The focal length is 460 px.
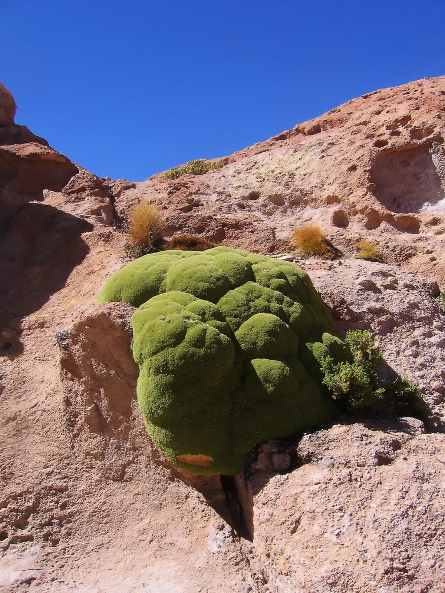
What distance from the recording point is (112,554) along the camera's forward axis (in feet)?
12.7

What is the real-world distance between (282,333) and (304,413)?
28.8 inches

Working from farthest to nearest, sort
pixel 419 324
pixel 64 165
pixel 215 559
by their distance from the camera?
pixel 64 165 > pixel 419 324 > pixel 215 559

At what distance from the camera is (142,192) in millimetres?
9430

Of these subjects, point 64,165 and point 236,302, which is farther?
point 64,165

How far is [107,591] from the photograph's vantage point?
3453 mm

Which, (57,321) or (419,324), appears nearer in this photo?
(419,324)

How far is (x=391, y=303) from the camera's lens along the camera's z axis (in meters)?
5.37

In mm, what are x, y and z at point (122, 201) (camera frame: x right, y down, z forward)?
(-2053, -1961, 9445)

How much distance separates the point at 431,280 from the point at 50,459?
509 centimetres

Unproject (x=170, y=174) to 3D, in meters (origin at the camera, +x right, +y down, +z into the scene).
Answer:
(-1.22, -2.85, 10.66)

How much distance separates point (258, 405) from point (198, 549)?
1293mm

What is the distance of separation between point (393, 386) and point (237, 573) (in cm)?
208

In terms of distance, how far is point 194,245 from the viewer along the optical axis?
288 inches

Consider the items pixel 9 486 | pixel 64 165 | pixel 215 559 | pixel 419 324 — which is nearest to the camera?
pixel 215 559

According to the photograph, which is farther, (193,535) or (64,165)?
(64,165)

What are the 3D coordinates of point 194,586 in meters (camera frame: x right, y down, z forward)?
(-0.21, 2.17, 3.42)

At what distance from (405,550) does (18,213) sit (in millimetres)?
7883

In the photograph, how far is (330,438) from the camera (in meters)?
3.62

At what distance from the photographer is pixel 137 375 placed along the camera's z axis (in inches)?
185

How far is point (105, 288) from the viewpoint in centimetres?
508

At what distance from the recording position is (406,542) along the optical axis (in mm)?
2805

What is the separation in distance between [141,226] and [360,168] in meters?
4.12
